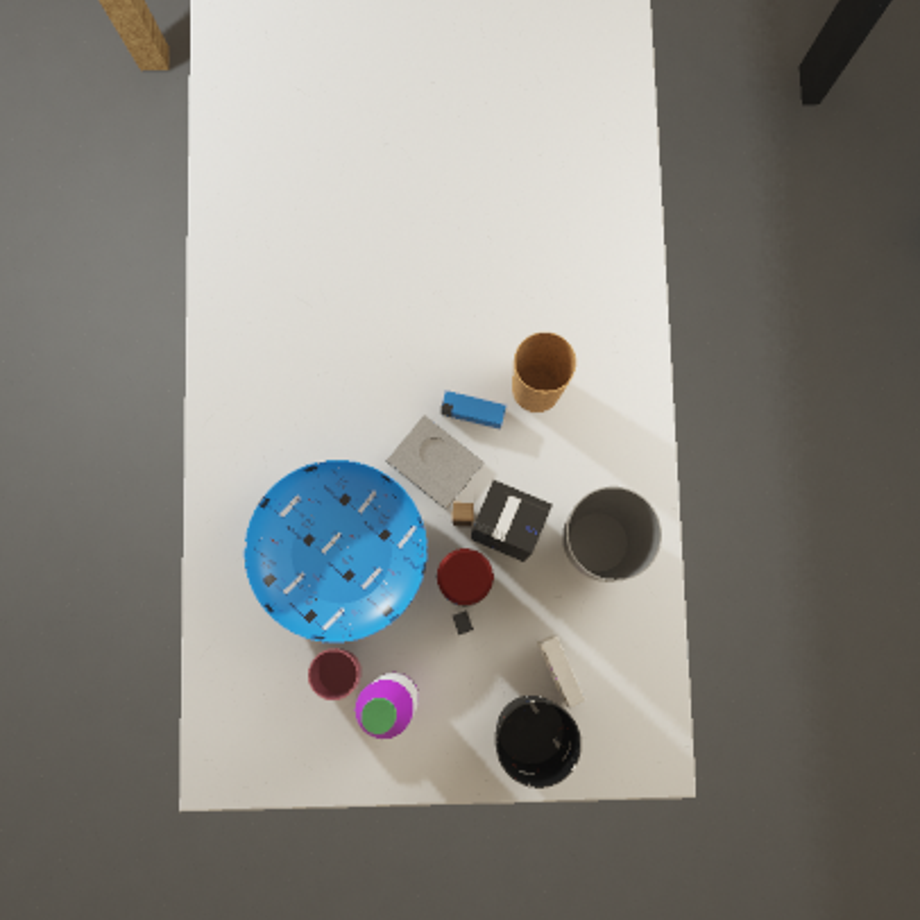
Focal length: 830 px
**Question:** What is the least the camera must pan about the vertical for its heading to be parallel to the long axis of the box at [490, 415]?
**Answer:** around 74°

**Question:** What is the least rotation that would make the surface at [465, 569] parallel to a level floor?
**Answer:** around 0°

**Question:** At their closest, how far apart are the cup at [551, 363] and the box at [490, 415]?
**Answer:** around 0.5 in

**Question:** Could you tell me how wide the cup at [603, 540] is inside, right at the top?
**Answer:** around 3.5 in

